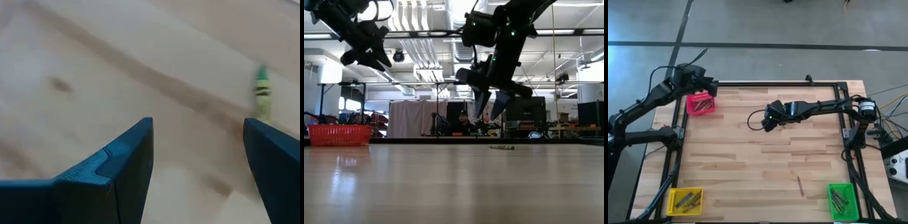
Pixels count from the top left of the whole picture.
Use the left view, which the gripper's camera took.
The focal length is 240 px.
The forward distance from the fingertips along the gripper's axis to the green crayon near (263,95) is 74 mm.
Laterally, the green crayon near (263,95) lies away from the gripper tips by 50 mm to the right.
